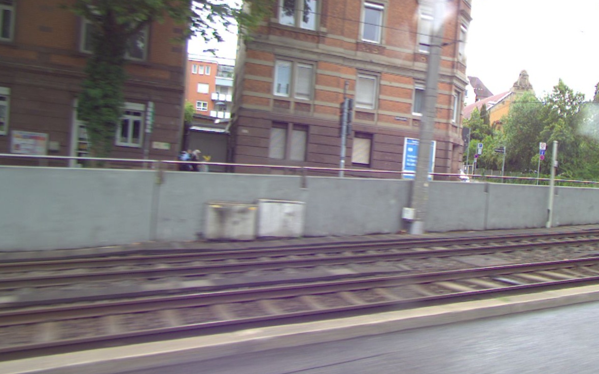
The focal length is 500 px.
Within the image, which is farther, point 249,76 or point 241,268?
point 249,76

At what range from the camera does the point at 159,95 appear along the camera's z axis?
2398cm

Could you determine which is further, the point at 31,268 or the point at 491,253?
the point at 491,253

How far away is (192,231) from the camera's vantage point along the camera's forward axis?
39.2 ft

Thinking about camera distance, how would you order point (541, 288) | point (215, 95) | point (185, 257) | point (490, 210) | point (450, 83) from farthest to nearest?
point (215, 95) > point (450, 83) > point (490, 210) > point (185, 257) > point (541, 288)

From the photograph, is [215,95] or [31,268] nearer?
[31,268]

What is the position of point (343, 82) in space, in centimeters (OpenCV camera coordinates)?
(230, -525, 2595)

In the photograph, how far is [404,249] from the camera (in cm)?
1035

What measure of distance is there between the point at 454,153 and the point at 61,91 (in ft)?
65.8

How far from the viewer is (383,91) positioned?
1037 inches

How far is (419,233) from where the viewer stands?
1303 cm

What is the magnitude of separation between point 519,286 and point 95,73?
16.2 metres

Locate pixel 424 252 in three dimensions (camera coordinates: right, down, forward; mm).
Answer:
(2698, 1355, 10548)

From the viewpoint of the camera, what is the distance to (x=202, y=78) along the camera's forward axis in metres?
81.7

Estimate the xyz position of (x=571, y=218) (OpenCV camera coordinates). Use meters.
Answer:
(10.00, 1.13, 17.27)

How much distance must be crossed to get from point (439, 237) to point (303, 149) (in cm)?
1396

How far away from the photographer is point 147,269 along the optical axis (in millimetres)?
8407

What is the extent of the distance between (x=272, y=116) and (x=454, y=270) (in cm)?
1747

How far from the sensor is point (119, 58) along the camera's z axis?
19068mm

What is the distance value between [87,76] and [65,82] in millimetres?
5182

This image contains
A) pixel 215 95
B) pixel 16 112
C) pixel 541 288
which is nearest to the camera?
pixel 541 288

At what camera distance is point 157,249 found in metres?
10.6

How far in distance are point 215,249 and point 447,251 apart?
16.4ft
